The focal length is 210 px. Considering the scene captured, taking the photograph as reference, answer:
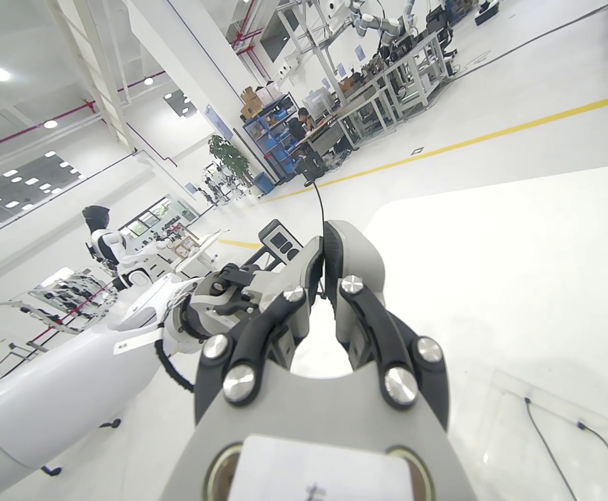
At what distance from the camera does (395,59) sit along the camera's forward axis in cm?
326.1

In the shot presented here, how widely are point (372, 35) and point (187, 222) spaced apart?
19.767 feet

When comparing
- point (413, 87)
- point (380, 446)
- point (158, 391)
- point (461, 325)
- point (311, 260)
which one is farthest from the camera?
point (413, 87)

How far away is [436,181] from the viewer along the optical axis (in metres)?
1.823

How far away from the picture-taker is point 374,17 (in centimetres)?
284.6

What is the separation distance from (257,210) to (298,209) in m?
1.745

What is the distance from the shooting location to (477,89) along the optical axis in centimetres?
277.0

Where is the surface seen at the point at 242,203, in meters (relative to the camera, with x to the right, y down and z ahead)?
(-2.181, -0.835, 5.779)

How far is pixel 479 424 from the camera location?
8.81 inches

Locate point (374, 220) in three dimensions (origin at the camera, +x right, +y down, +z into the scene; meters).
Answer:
(0.157, -0.040, 0.638)

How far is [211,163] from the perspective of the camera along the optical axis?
228.91 inches

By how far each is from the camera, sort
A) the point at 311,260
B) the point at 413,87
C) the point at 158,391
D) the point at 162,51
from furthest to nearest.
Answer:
the point at 162,51, the point at 413,87, the point at 158,391, the point at 311,260

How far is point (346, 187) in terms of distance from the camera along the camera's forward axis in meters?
2.987

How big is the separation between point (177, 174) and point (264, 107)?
3393 millimetres

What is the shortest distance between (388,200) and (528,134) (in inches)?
43.43

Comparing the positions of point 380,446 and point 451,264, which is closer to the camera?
point 380,446

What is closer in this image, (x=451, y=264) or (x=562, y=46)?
(x=451, y=264)

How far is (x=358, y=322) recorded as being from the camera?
0.079 metres

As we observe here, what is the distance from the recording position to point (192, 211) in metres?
6.001

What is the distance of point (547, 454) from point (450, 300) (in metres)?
0.176

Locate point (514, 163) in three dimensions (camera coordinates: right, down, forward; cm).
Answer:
(132.8, -48.6, 146.2)

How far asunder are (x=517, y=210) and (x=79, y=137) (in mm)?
8242
